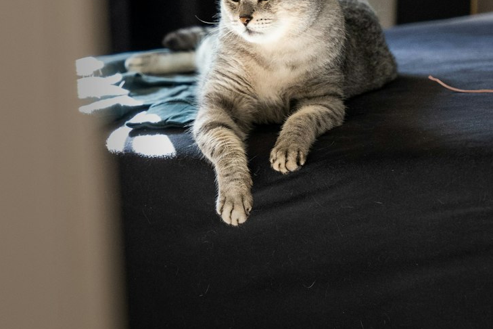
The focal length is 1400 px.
Q1. How far is the folded cloth at <135, 94> located from the gray tabby cat at <274, 61>?
A1. They're about 0.2 metres apart.

